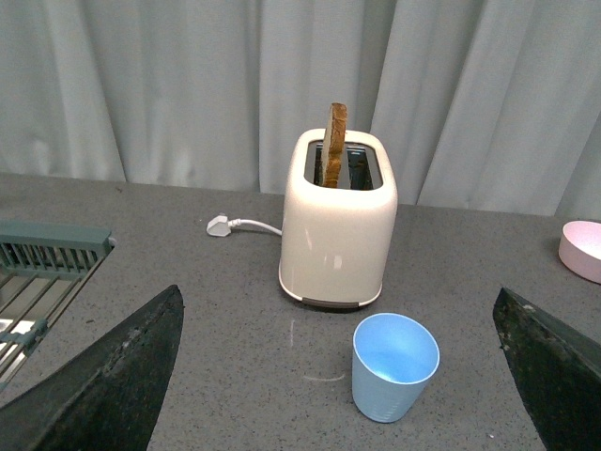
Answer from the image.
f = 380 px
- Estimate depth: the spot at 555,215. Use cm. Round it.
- The spot at 555,215 sits about 73 cm away.
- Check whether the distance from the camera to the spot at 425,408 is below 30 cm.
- No.
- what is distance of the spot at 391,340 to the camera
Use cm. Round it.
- Somewhere near 38 cm.
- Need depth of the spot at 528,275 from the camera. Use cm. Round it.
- Its depth is about 57 cm.
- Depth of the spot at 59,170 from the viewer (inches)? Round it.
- Around 30 in.
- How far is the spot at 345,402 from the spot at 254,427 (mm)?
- Estimated: 95 mm.
